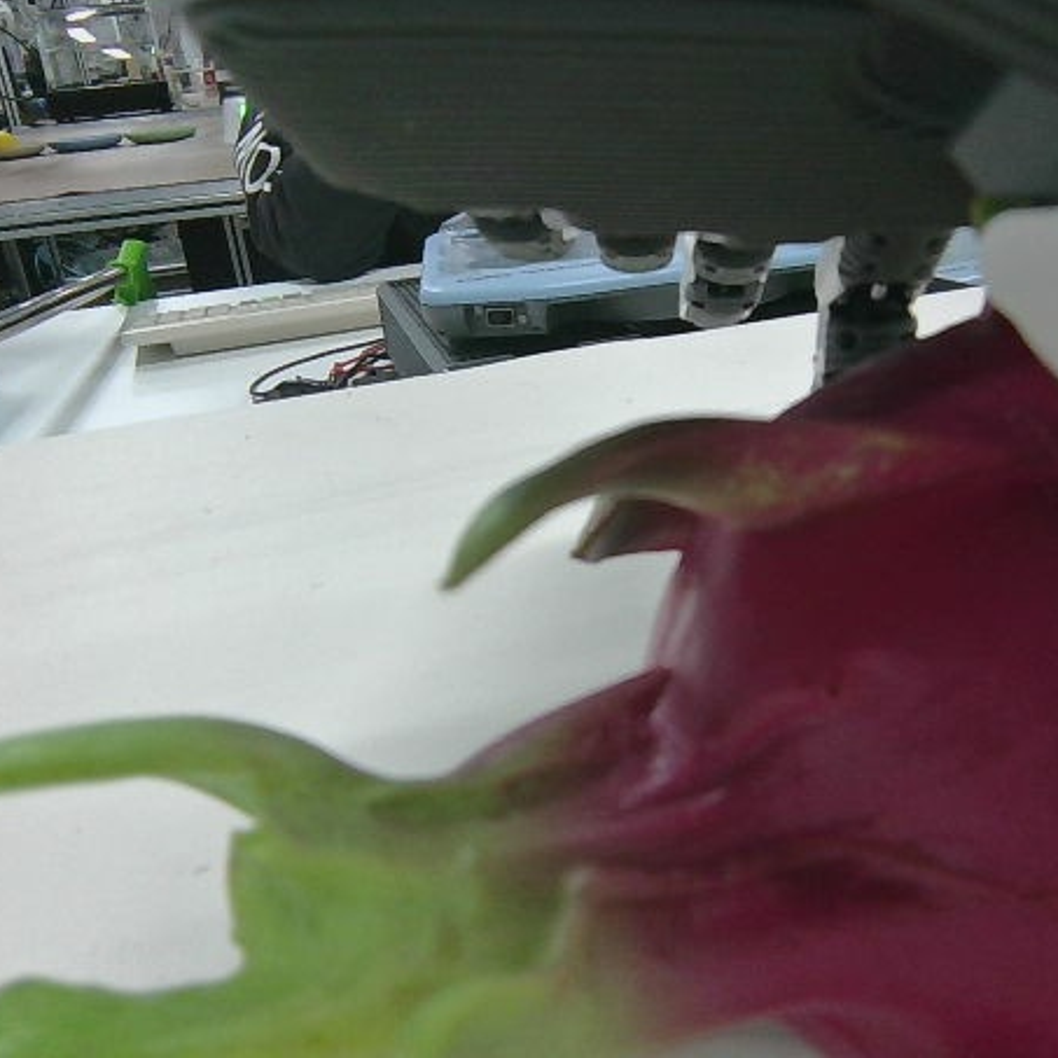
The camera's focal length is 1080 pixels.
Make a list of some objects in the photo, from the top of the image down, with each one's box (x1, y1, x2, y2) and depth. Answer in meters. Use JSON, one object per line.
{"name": "blue plastic tray", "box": [420, 217, 820, 306], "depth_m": 0.634}
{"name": "white keyboard", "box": [119, 264, 420, 355], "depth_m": 0.875}
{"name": "black electronic device", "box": [378, 280, 815, 376], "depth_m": 0.631}

